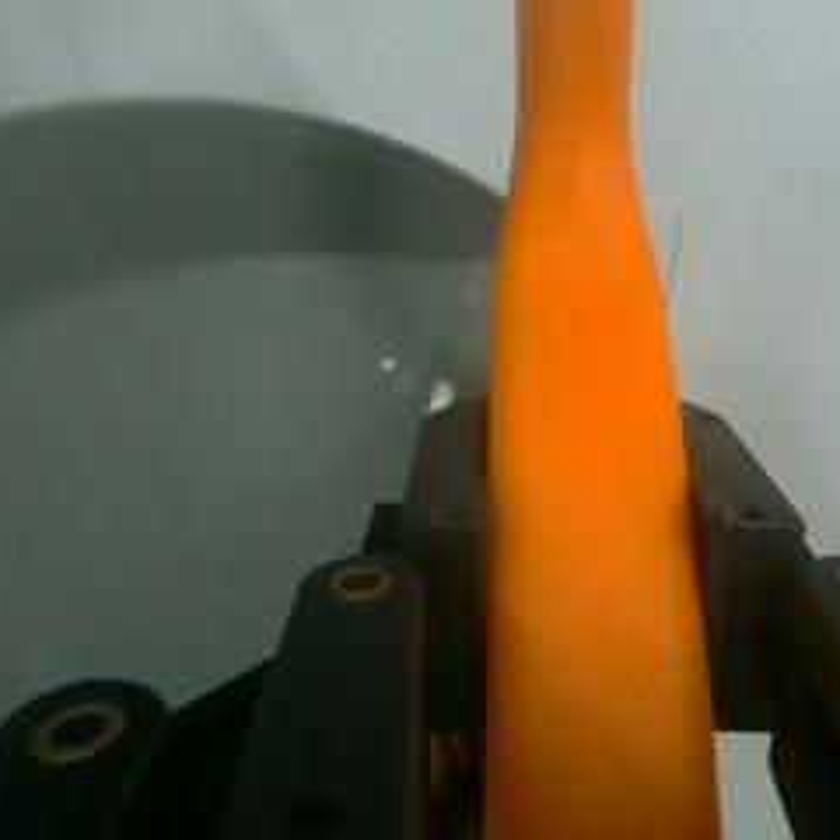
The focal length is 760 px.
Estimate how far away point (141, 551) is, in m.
0.149
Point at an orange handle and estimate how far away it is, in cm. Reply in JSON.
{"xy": [600, 768], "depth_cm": 7.0}
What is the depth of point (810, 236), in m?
0.184
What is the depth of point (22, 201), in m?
0.184
